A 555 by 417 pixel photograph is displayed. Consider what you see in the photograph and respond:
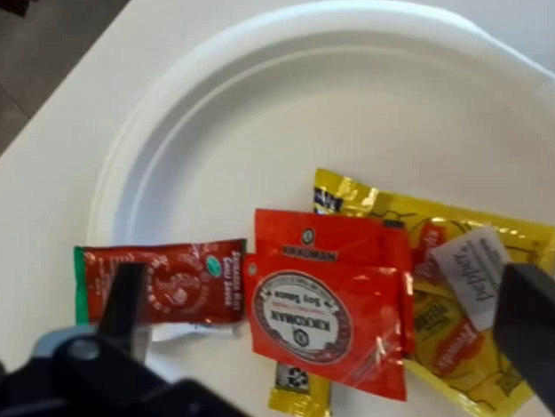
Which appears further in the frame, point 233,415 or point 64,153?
point 64,153

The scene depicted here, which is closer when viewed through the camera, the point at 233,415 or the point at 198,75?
the point at 233,415

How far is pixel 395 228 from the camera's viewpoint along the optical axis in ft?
0.748

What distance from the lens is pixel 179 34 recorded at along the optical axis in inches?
11.31

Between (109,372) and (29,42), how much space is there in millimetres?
1272

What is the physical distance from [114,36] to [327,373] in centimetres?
17.6

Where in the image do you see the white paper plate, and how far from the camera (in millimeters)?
[389,115], 270 millimeters

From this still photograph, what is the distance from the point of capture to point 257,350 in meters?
0.291

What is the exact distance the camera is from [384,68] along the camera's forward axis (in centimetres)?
26.3

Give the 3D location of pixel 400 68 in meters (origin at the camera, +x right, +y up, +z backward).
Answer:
(0.047, 0.055, -0.261)

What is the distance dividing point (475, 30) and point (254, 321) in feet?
0.476

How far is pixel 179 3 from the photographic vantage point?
0.937 ft

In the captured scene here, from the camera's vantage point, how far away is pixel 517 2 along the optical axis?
26.0 cm

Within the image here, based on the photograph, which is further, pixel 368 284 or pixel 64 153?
pixel 64 153

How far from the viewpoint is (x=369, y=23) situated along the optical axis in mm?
252

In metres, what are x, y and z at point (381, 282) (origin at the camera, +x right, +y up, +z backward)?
(0.035, -0.026, -0.231)

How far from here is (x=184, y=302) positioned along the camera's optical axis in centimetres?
28.4

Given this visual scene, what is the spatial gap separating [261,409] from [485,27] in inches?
7.34
